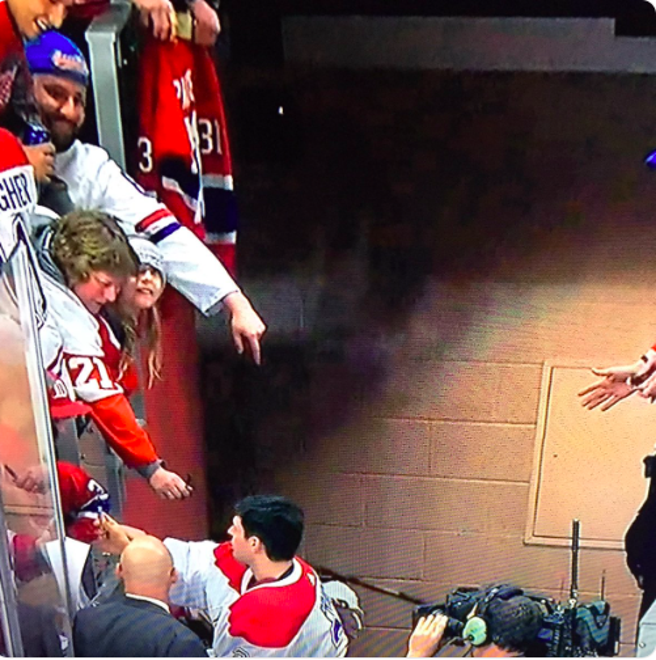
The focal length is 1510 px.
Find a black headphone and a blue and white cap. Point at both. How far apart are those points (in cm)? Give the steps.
Black headphone: at (479, 617), depth ≈ 455.1 cm
Blue and white cap: at (56, 56), depth ≈ 429.5 cm
Offset in the image plane ≈ 205.6 cm
Depth offset = 455.1 − 429.5 = 25.6 cm
Total distance = √(offset in the image plane² + depth offset²) = √(205.6² + 25.6²) = 207.2 cm
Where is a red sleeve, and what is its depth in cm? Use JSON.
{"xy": [123, 431], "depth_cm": 450.2}
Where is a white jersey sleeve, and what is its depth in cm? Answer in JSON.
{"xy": [144, 220], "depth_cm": 443.2}
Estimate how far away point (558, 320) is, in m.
4.449
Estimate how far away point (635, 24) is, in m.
4.284
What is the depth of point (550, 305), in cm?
444.9
